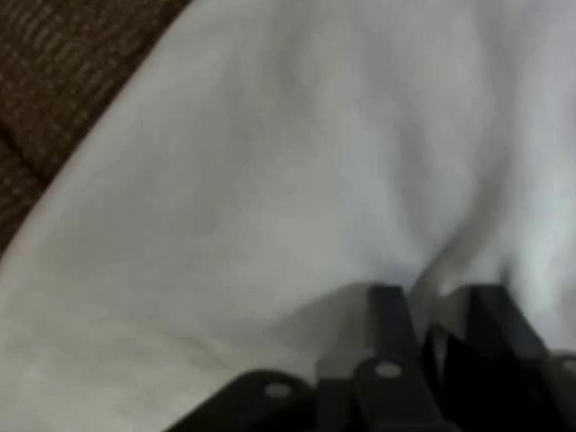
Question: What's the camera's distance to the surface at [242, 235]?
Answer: 17.4cm

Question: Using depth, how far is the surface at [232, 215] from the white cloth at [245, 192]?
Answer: 0.6cm

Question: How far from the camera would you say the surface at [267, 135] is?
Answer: 17.2cm

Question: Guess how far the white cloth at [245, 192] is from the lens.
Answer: 17.3cm

